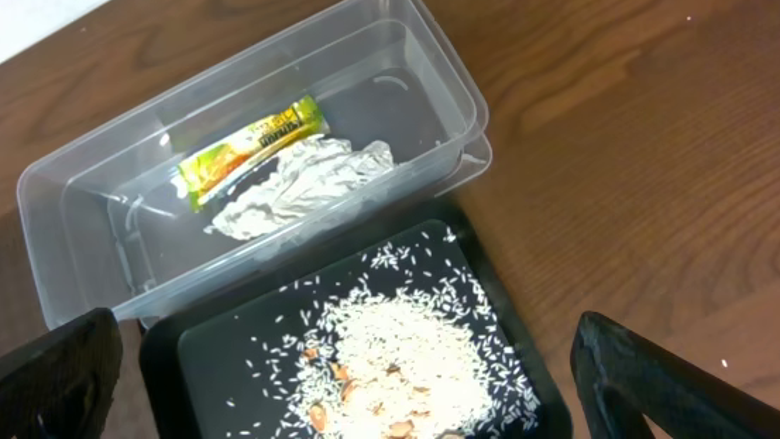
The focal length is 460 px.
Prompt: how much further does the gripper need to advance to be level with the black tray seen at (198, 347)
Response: 21.3 cm

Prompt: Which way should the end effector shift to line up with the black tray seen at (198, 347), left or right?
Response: Left

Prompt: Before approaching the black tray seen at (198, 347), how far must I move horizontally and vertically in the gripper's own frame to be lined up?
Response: 11.8 cm to the left, then 20.9 cm down

